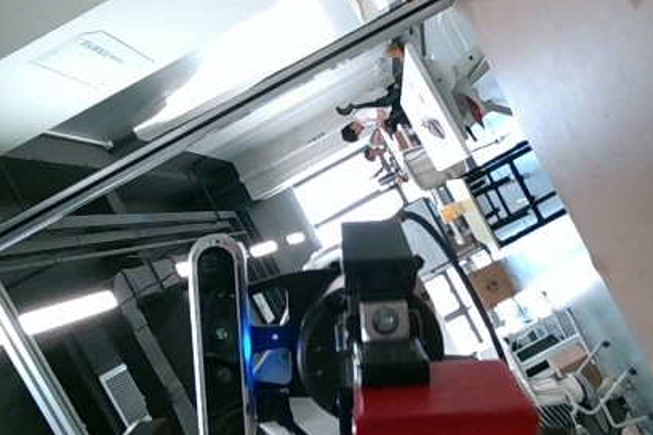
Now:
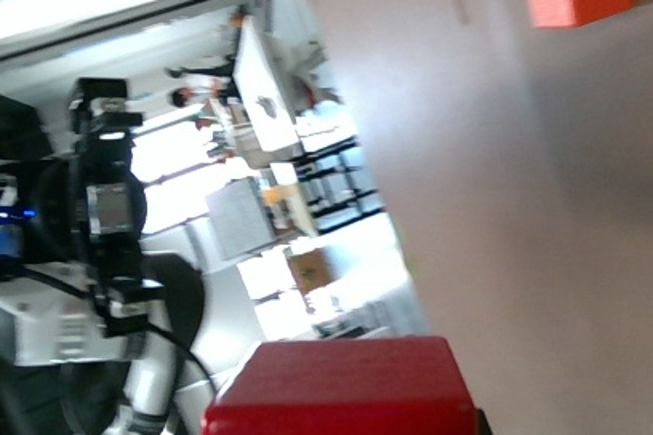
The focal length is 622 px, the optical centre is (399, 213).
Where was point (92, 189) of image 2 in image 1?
moved
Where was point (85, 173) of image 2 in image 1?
moved
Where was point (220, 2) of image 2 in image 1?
[380, 37]
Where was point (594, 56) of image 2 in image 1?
out of view
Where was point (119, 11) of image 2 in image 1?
[292, 65]
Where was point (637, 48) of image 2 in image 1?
out of view
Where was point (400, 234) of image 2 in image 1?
[587, 235]
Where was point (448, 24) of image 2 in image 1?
[618, 10]
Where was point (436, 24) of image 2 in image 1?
[604, 13]
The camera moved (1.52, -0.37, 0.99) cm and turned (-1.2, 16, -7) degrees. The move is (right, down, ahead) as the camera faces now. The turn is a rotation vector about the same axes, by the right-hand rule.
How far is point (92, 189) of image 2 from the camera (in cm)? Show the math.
Same point in image 1: it moved, so can't triangulate
Estimated depth ~ 39.9 cm
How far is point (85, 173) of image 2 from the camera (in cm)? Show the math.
Same point in image 1: it moved, so can't triangulate
Estimated depth ~ 39.9 cm
